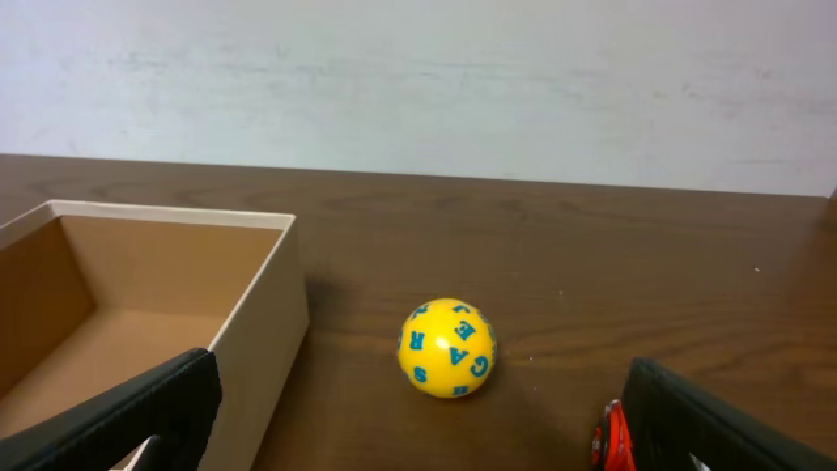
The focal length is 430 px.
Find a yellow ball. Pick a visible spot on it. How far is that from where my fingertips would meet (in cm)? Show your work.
Where the fingertips would meet: at (413, 389), depth: about 9.5 cm
Yellow ball: at (446, 339), depth: about 25.8 cm
Forward = object depth - fingertip depth = 25.8 - 9.5 = 16.3 cm
Right of the fingertips: about 2.0 cm
Down from the fingertips: about 3.0 cm
Straight-line distance = sqrt(forward^2 + right^2 + down^2) = sqrt(16.3^2 + 2.0^2 + 3.0^2) = 16.7 cm
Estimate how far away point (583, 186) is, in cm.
60.1
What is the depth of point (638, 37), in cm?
50.5
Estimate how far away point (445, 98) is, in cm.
54.9
